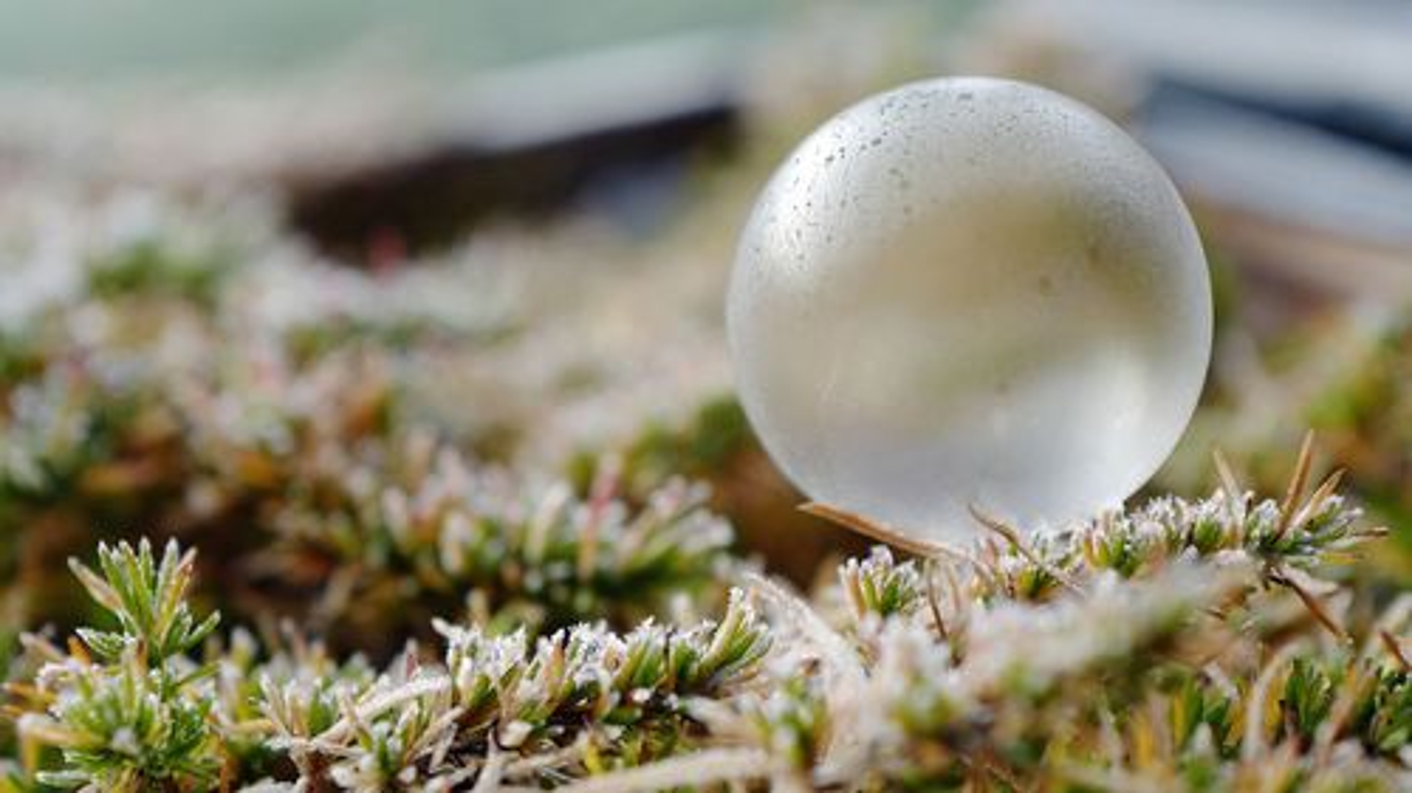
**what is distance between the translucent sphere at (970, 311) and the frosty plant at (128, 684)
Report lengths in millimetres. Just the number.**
89

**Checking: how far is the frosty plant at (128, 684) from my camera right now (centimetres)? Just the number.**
24.0

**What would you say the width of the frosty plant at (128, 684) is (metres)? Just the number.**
0.019

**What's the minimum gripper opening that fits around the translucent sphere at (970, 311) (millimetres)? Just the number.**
48

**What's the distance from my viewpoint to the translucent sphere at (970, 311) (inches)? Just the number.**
9.8

